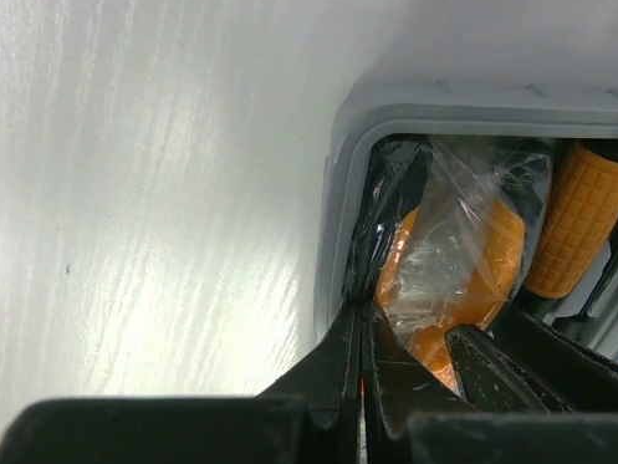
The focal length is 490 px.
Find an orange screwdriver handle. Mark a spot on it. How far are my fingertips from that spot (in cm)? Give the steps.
Where the fingertips would meet: pixel (362, 316), depth ≈ 14.9 cm
Orange screwdriver handle: pixel (583, 214), depth ≈ 13.4 cm
Forward = object depth - fingertip depth = 13.4 - 14.9 = -1.5 cm
Right of the fingertips ≈ 6.1 cm
Down from the fingertips ≈ -3.0 cm
Distance = √(forward² + right² + down²) = √((-1.5)² + 6.1² + (-3.0)²) = 7.0 cm
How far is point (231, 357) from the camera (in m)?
0.180
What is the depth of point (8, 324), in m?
0.149
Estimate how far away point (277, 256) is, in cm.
15.0
